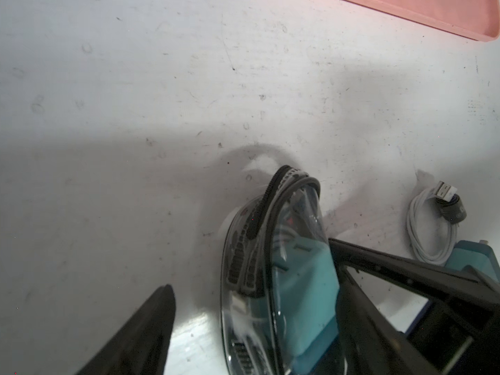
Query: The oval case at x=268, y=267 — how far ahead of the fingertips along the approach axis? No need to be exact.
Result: Roughly 1 cm.
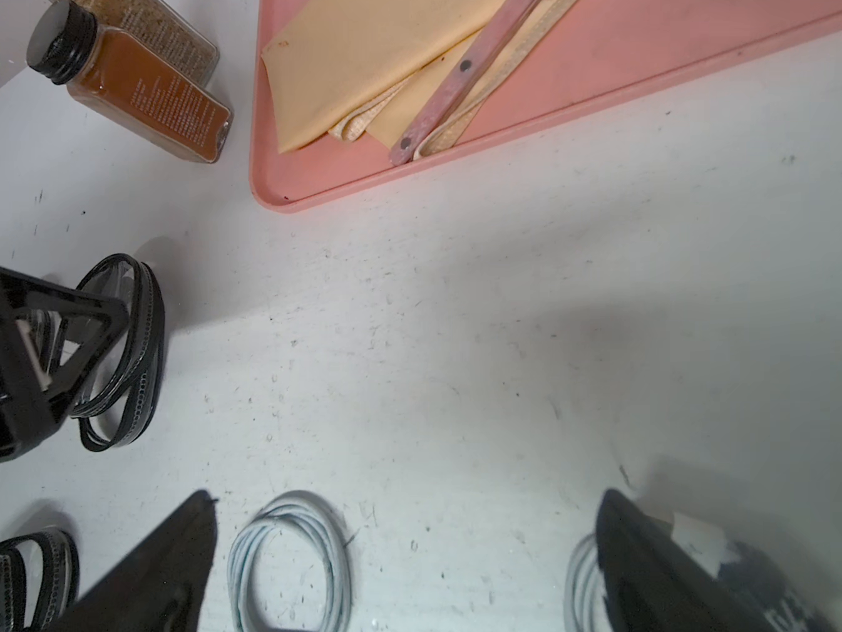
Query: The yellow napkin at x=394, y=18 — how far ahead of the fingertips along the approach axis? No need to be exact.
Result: Roughly 22 cm.
